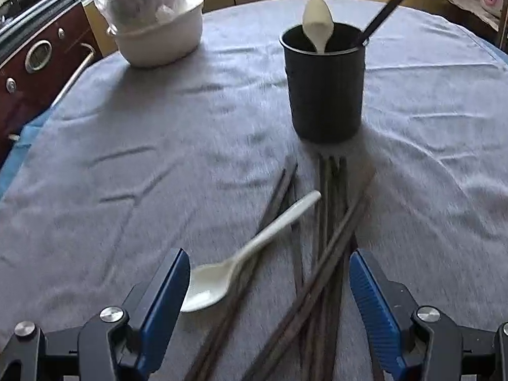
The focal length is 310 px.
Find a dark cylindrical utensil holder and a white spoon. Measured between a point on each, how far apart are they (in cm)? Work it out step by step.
Dark cylindrical utensil holder: at (324, 85), depth ≈ 26.4 cm
White spoon: at (316, 21), depth ≈ 27.6 cm
Difference across the image ≈ 7.1 cm
Depth difference = 27.6 - 26.4 = 1.2 cm
Straight-line distance = √(difference across the image² + depth difference²) = √(7.1² + 1.2²) = 7.2 cm
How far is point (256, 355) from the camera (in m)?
0.18
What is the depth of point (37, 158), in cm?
37.0
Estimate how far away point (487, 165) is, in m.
0.26
